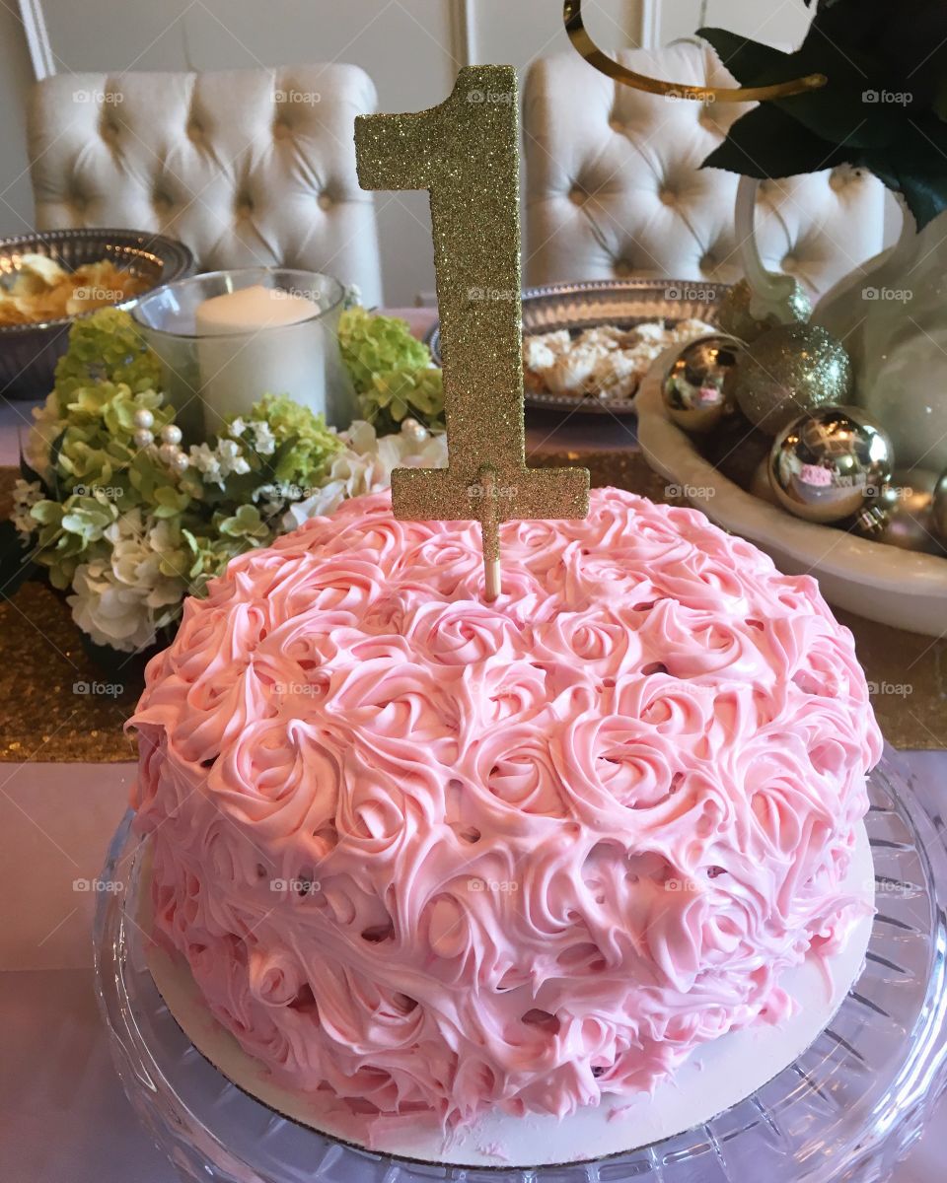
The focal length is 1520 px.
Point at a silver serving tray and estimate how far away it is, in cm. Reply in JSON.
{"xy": [605, 310], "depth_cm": 105.9}
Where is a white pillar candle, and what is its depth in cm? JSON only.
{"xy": [258, 351], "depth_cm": 79.4}
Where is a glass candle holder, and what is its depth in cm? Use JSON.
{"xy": [249, 343], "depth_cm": 79.2}
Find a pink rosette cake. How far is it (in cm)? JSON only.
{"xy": [498, 803], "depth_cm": 55.3}
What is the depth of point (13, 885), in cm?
69.7
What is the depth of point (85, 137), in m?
1.302
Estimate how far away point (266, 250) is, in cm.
137.1
